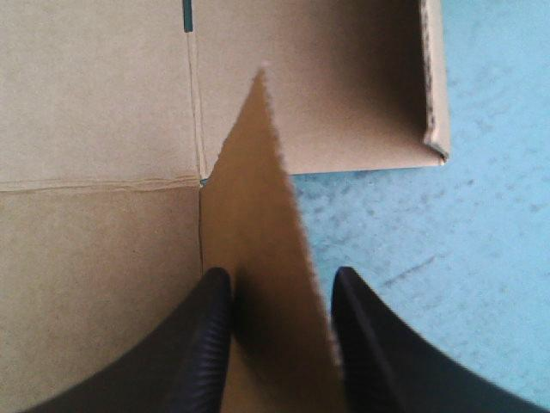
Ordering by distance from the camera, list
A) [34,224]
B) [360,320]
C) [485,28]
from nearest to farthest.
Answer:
[360,320] < [34,224] < [485,28]

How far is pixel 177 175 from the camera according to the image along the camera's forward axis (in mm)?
170

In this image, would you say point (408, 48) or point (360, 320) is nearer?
point (360, 320)

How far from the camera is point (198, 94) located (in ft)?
0.56

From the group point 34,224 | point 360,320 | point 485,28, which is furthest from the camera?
point 485,28

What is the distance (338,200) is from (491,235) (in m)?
0.07

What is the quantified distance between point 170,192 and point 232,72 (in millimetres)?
54

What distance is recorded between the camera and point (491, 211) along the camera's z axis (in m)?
0.19

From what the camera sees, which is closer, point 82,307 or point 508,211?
point 82,307

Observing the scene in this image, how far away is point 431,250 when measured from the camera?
0.612 ft

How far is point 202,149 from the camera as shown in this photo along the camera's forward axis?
0.562 ft

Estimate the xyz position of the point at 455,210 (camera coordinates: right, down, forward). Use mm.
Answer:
(80, 10, 188)

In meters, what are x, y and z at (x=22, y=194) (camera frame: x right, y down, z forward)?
(-0.095, 0.003, 0.162)

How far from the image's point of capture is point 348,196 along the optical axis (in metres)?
0.18

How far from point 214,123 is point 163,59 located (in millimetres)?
32

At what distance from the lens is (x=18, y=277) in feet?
0.53

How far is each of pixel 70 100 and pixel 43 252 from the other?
59mm

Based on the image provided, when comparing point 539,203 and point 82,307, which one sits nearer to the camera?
point 82,307

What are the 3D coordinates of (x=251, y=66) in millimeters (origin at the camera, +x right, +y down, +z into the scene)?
(-9, -49, 174)

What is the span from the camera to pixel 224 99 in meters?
0.17

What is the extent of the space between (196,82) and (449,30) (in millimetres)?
112

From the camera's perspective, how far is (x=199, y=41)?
0.17m

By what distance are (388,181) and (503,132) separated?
0.186ft
